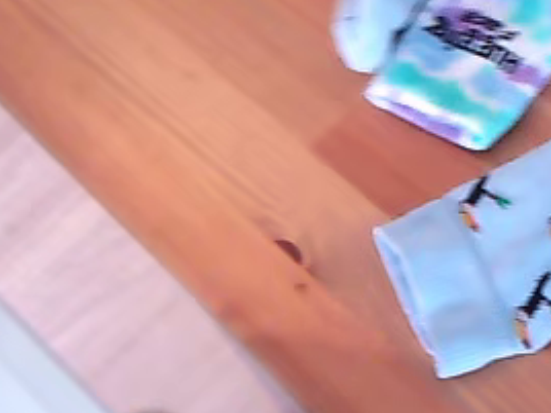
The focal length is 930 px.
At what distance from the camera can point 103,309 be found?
1.33 m

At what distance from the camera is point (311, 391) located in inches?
15.50

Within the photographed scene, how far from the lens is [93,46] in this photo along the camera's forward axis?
1.713 feet

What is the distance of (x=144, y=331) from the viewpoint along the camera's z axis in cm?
130.7

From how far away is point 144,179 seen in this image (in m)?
0.47

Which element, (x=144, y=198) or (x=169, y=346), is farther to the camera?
(x=169, y=346)

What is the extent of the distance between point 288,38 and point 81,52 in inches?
4.42

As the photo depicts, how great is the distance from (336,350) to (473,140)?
0.11 metres

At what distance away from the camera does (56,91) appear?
51.4 cm

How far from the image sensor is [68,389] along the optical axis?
1.359 ft

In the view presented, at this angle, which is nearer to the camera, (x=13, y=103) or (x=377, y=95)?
(x=377, y=95)

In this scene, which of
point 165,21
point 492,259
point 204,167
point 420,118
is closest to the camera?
point 492,259

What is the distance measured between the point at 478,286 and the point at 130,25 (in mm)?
246

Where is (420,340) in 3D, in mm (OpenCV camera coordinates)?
(61, 57, 388)

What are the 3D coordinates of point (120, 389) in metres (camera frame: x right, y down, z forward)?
(-0.203, 0.244, 1.280)

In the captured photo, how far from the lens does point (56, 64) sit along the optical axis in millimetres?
523

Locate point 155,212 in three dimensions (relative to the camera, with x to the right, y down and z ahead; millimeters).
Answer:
(-56, 3, 460)

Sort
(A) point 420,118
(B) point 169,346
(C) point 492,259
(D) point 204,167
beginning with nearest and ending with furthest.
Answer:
(C) point 492,259 < (A) point 420,118 < (D) point 204,167 < (B) point 169,346

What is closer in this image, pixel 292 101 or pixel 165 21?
pixel 292 101

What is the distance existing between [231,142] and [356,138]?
0.06 metres

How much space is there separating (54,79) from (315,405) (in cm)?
23.5

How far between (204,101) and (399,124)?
102 mm

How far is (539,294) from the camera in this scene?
376mm
